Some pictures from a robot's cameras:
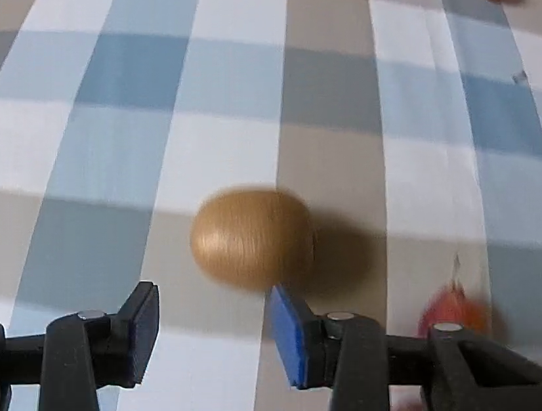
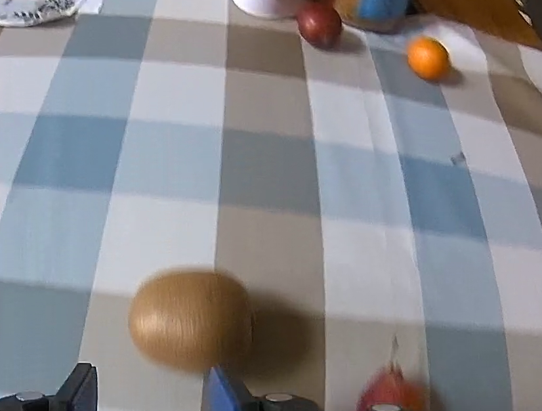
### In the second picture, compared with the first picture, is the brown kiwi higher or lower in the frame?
Lower

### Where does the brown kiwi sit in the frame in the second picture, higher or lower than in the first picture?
Lower

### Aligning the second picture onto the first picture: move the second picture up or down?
Up

